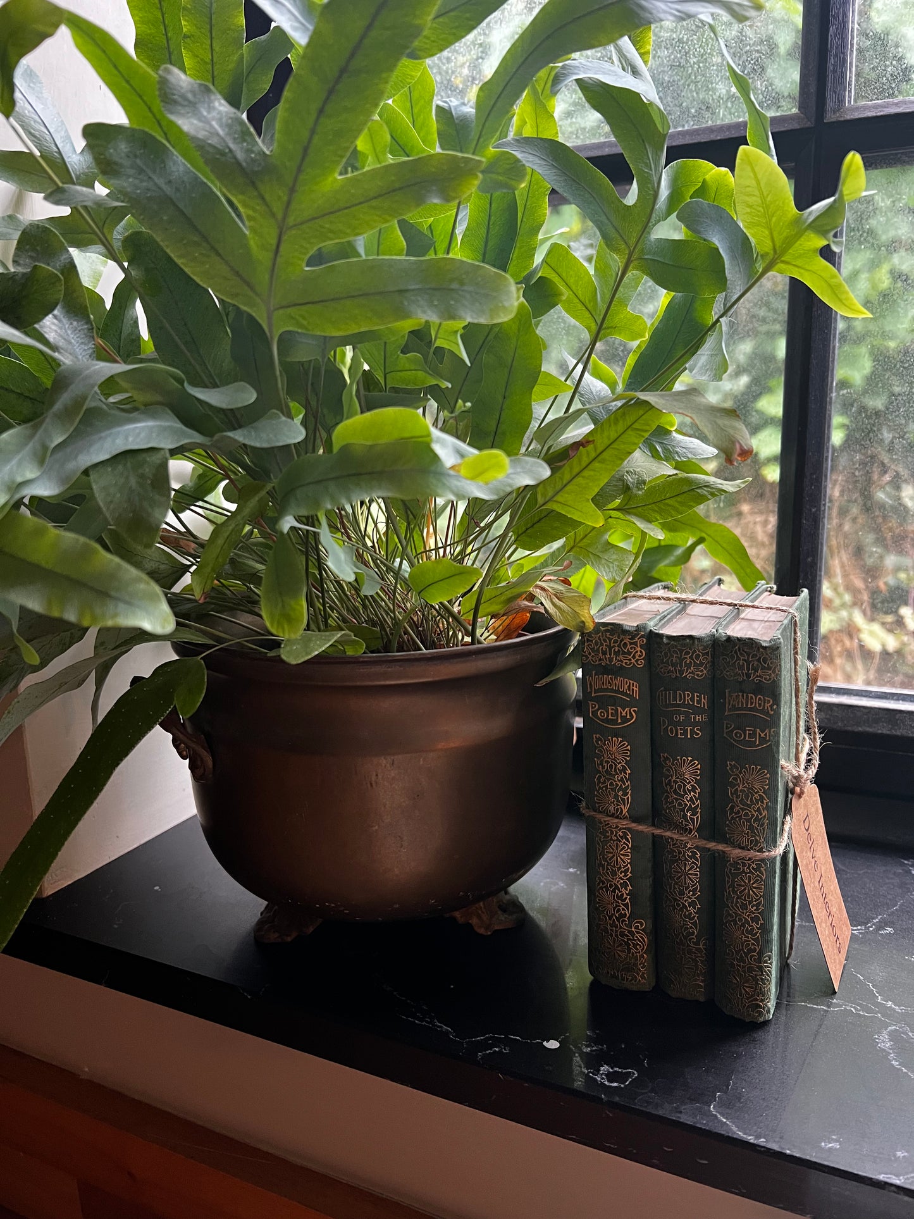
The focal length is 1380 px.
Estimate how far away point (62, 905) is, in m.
0.649
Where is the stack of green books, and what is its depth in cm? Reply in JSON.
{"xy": [691, 783], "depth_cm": 51.9}
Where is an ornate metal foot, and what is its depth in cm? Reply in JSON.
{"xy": [493, 913], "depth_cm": 60.2}
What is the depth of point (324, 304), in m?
0.435
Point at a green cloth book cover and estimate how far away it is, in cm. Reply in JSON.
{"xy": [754, 800], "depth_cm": 50.8}
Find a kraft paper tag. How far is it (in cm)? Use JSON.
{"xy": [821, 882], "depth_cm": 55.6}
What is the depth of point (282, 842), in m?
0.527
